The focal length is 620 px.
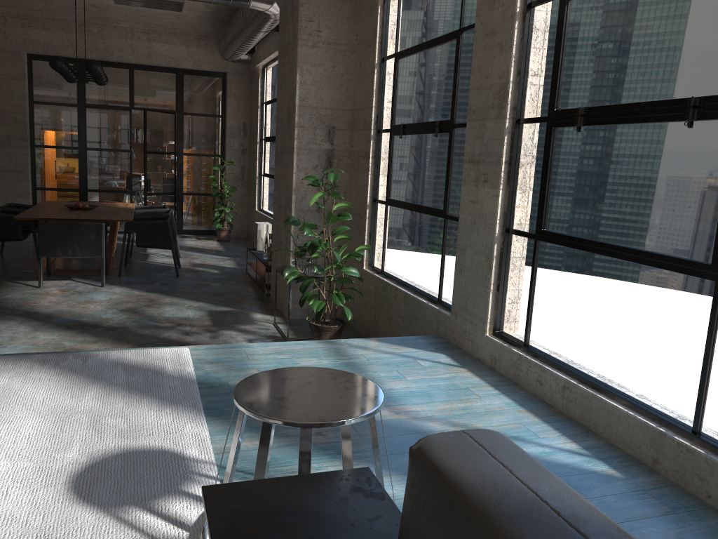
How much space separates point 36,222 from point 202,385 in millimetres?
7273

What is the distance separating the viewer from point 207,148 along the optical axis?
1205cm

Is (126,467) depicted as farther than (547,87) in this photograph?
No

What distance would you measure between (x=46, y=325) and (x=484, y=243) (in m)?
4.08

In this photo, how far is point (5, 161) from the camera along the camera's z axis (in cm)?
1077

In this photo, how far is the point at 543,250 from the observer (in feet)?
10.9

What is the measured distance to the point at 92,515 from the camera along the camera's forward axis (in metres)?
1.98

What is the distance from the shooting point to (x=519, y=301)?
11.6 ft

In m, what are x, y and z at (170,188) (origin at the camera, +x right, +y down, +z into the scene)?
(-3.59, -1.55, 11.87)

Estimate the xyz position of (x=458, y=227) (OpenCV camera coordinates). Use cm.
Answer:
(65, -28, 408)

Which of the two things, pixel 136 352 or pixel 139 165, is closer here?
pixel 136 352

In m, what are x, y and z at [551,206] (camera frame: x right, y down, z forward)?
(1.01, -0.33, 3.27)

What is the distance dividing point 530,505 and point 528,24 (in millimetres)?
3140

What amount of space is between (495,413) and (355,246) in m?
3.24

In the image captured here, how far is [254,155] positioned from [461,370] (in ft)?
28.6

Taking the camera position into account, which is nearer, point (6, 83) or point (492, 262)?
point (492, 262)

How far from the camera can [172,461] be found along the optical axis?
2354mm

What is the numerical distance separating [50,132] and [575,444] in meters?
11.1

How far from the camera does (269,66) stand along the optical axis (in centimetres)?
1046

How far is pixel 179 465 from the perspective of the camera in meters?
2.33

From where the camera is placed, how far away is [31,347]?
16.4 feet

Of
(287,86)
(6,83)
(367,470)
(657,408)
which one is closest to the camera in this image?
(367,470)

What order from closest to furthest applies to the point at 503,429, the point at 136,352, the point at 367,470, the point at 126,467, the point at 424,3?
the point at 367,470, the point at 126,467, the point at 503,429, the point at 136,352, the point at 424,3
